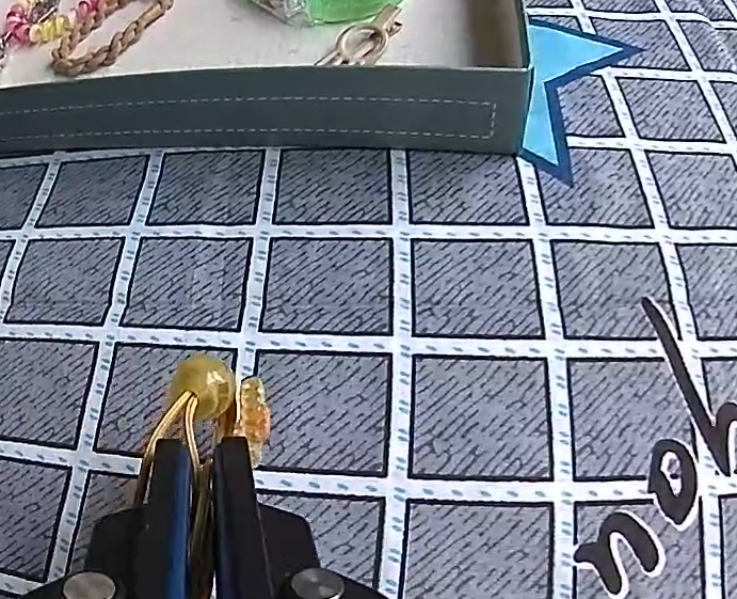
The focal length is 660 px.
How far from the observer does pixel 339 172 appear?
0.21 meters

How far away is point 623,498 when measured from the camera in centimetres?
15.4

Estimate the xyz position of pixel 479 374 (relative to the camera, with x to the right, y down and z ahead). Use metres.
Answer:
(0.030, 0.020, 0.174)

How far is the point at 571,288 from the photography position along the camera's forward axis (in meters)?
0.19

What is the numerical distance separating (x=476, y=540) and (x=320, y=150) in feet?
0.45

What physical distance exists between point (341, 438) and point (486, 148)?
10.6 centimetres

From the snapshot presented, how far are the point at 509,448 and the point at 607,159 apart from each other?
0.11m

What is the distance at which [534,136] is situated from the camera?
0.715 feet

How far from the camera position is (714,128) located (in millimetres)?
217

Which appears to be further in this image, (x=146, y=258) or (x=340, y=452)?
(x=146, y=258)

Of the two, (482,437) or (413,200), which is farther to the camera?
(413,200)

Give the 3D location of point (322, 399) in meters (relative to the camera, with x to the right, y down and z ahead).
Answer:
(-0.012, 0.026, 0.171)

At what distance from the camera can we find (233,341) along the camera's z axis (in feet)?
0.59

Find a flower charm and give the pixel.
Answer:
(212, 391)

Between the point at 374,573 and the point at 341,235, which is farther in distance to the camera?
the point at 341,235

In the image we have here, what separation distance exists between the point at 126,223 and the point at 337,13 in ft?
0.39

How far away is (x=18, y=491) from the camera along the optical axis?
0.520ft

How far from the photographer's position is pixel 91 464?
163mm
